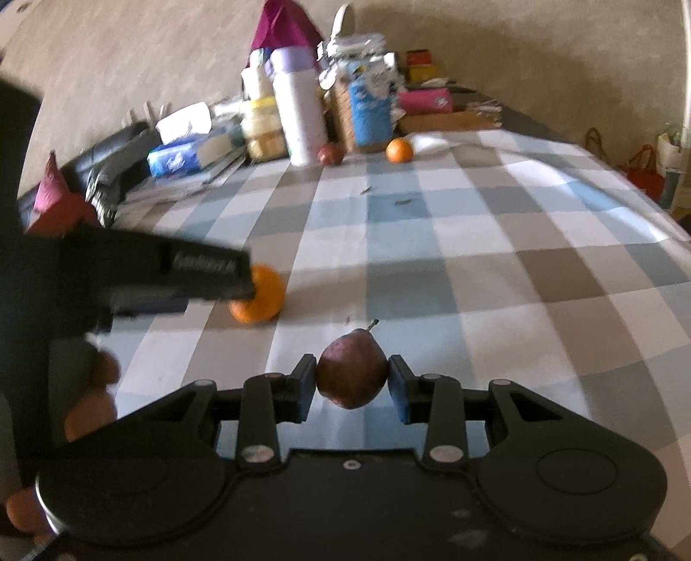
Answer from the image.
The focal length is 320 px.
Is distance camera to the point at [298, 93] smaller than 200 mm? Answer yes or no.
no
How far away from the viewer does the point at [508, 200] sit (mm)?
318 mm
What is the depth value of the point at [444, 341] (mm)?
196 mm
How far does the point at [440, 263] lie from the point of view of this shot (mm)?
255 mm
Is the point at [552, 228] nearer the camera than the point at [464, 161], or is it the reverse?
the point at [552, 228]
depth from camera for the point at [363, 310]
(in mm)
227 mm
